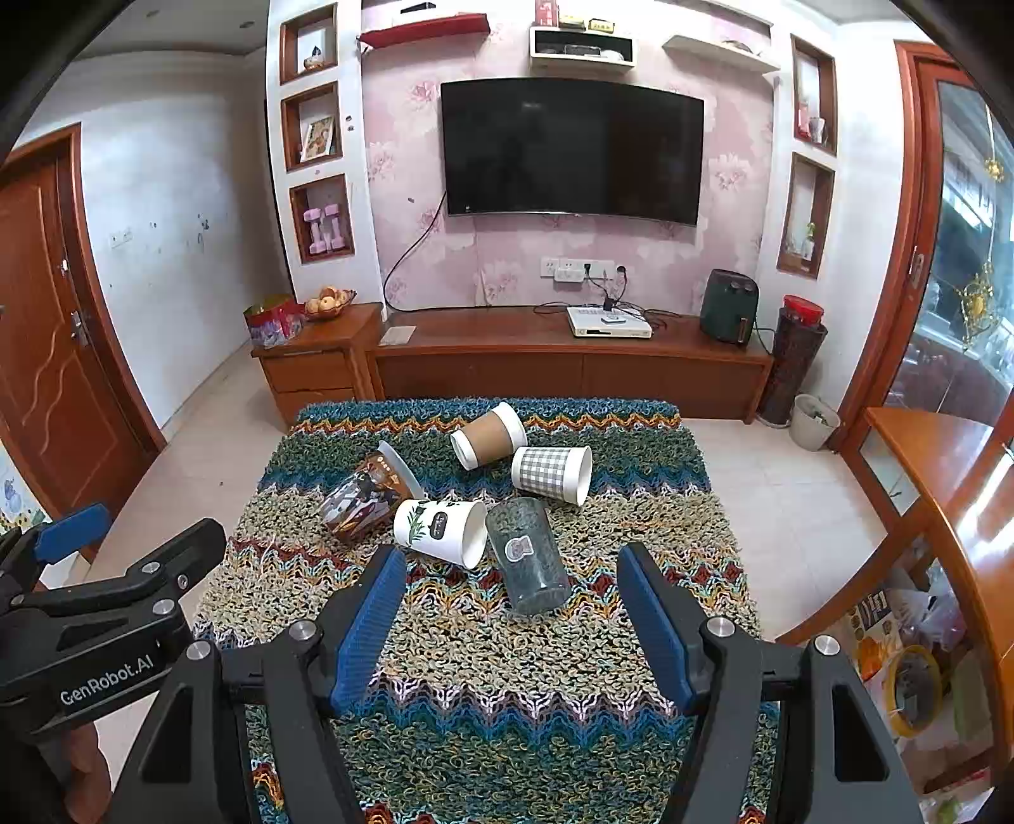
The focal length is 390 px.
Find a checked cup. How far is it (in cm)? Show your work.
Location: (552, 474)
Opposite edges: (551, 447), (551, 499)
Apparent size = 499 - 447 = 52 px
True size ≈ 6.1 cm
Distance from the camera = focal length * true size / apparent size = 390 * 6.1 / 52 = 45.8 cm
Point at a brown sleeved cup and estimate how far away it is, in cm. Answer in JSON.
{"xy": [487, 435], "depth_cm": 49.0}
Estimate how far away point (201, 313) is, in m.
1.834
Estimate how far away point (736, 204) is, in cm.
130.8
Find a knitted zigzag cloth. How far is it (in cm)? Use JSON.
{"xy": [507, 729], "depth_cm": 27.7}
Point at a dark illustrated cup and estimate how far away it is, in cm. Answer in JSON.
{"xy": [364, 498], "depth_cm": 40.8}
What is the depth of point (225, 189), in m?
1.686
